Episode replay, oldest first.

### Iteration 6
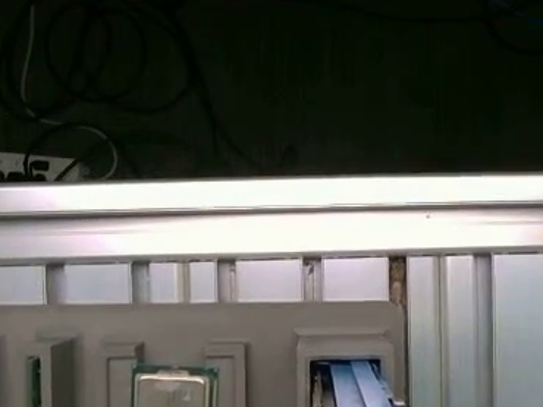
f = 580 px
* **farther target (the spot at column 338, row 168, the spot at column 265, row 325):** The spot at column 338, row 168.
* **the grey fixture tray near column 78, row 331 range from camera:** 26.5 cm.

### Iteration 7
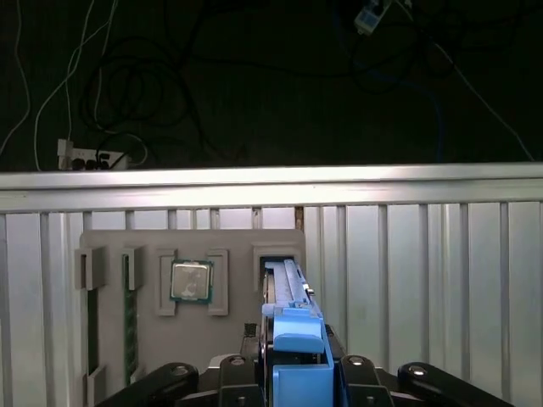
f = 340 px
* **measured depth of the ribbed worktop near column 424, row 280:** 32.3 cm.
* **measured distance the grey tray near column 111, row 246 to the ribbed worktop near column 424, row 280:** 29.7 cm.
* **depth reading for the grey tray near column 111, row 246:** 30.5 cm.

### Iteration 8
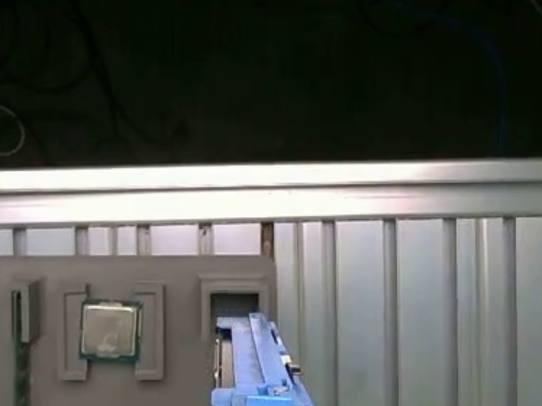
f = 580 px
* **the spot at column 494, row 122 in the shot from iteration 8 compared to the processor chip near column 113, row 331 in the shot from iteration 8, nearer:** The processor chip near column 113, row 331 in the shot from iteration 8.
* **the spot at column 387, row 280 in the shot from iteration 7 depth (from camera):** 32.2 cm.

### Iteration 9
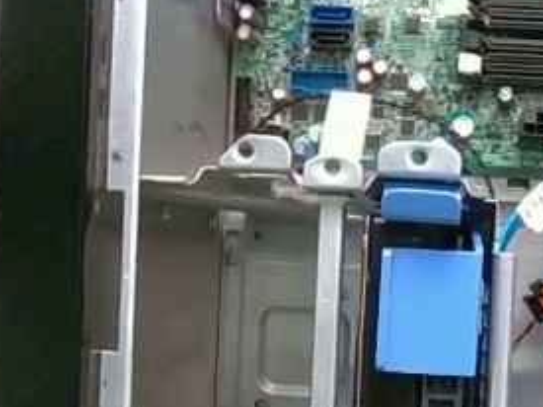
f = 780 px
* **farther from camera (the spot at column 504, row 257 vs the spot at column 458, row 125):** The spot at column 458, row 125.

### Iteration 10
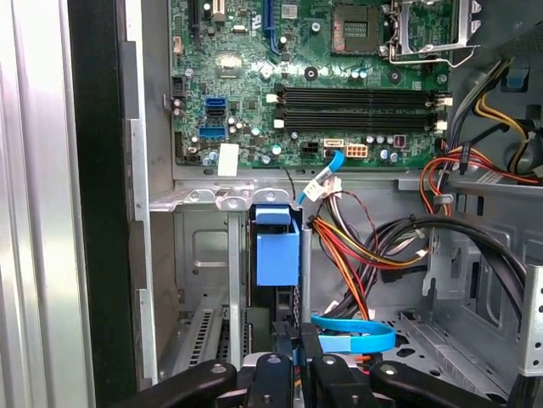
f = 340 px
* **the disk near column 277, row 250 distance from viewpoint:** 16.4 cm.
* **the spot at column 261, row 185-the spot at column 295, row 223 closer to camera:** The spot at column 295, row 223.

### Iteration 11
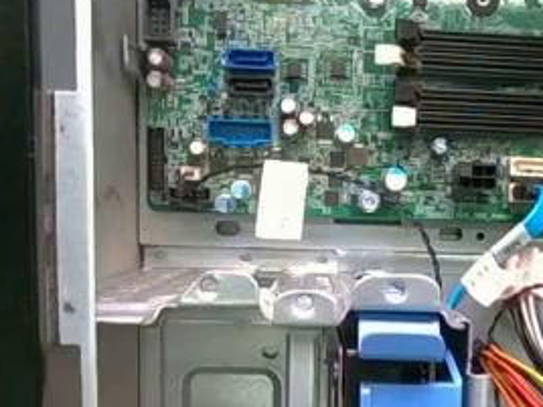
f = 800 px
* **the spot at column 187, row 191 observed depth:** 29.3 cm.
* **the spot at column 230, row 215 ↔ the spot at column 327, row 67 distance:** 6.4 cm.
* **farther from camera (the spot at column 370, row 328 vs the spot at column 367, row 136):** The spot at column 367, row 136.
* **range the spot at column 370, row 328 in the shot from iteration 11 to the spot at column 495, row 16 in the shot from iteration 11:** 18.0 cm.
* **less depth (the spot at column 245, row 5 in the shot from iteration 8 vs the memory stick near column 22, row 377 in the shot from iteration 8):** The memory stick near column 22, row 377 in the shot from iteration 8.
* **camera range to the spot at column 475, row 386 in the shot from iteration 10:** 22.2 cm.
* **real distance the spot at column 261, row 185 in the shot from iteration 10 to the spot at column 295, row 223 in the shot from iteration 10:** 13.6 cm.
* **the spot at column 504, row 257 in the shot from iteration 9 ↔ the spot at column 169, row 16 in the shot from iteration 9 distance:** 14.0 cm.
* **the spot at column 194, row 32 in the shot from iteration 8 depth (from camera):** 119.1 cm.
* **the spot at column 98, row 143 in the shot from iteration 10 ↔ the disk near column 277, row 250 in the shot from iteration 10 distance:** 9.2 cm.
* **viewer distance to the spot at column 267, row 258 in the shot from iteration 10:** 16.5 cm.
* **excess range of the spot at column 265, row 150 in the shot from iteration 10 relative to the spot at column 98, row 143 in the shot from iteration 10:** 15.8 cm.
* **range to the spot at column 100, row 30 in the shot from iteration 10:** 13.3 cm.
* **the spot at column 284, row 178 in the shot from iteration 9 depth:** 17.4 cm.
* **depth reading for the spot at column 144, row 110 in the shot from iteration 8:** 117.9 cm.
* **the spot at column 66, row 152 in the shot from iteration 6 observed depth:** 115.5 cm.
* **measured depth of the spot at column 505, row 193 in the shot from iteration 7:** 32.3 cm.
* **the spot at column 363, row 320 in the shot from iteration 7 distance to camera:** 32.2 cm.
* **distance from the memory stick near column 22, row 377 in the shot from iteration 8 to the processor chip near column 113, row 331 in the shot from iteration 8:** 6.2 cm.
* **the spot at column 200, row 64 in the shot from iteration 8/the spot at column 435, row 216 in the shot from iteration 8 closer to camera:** The spot at column 435, row 216 in the shot from iteration 8.
